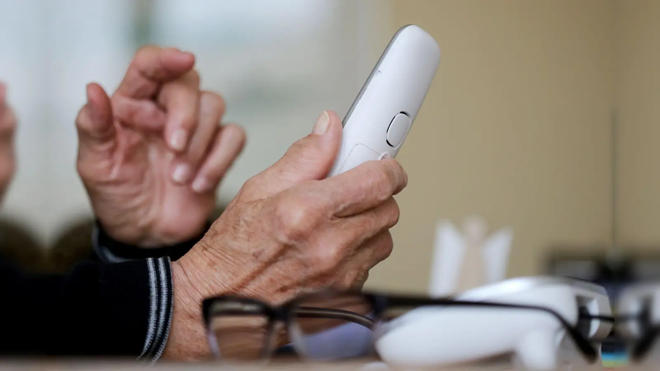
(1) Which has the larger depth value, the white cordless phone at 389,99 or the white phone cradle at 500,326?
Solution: the white cordless phone
